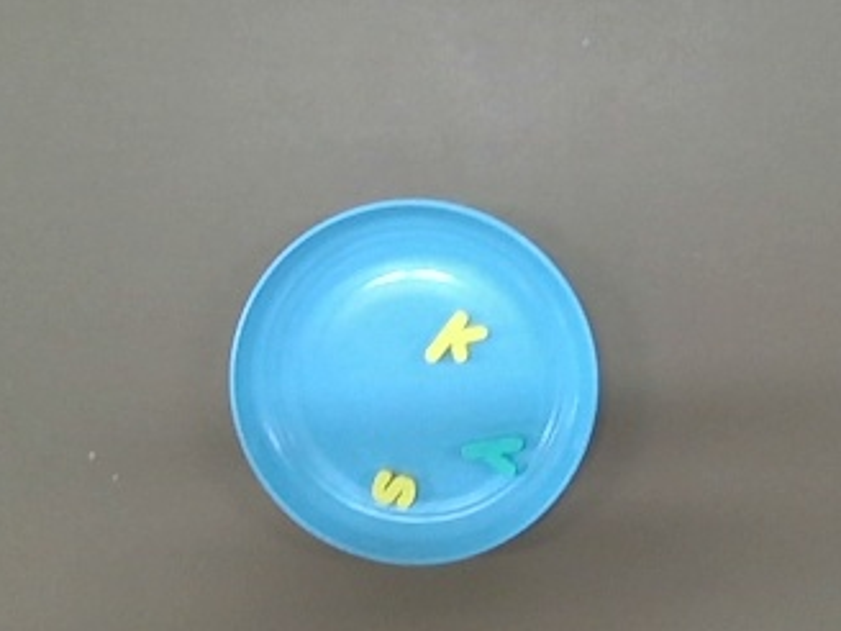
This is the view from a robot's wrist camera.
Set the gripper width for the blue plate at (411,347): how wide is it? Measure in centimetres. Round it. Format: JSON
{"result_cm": 20}
